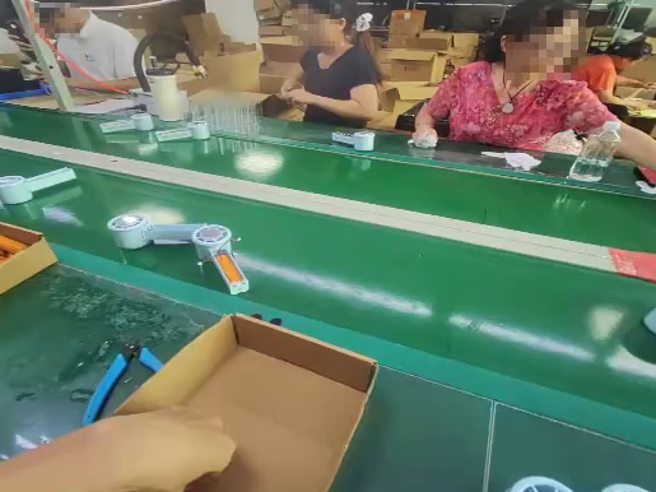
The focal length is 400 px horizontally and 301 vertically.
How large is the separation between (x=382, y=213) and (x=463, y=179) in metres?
0.663

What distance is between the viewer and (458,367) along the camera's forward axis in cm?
49.5

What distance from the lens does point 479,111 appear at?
1.097m

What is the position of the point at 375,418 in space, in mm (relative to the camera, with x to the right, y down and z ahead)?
(47, 223, 438)

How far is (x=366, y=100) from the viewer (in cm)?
128.3

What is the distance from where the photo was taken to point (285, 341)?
1.505ft

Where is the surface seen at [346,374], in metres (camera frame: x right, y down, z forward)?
(0.019, 0.169, 0.438)

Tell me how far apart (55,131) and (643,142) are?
1.931 m

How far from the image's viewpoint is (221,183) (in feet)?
2.800

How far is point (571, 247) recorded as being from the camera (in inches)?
28.01

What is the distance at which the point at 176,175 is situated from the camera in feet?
2.872

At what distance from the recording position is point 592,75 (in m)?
2.535

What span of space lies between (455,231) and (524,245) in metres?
0.121

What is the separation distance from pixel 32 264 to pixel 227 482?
0.456m

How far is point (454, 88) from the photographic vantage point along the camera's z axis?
3.652 ft

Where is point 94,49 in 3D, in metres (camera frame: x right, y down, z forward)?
(-0.985, -1.091, 1.535)
